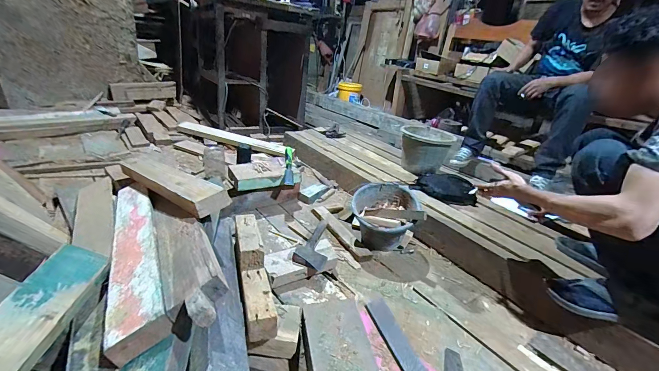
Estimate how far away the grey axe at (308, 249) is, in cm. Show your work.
Edges: (320, 220), (320, 272)
Physical size ~ 18.1 cm
Size in the image = 272 - 220 = 52 px
Focal length ~ 320 px
Depth = focal length * physical size / size in the image = 320 * 18.1 / 52 = 111.4 cm
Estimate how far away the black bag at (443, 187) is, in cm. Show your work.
Edges: (409, 186), (477, 197)
Physical size ~ 30.5 cm
Size in the image = sqrt((477 - 409)**2 + (197 - 186)**2) = 69 px
Depth = focal length * physical size / size in the image = 320 * 30.5 / 69 = 141.4 cm
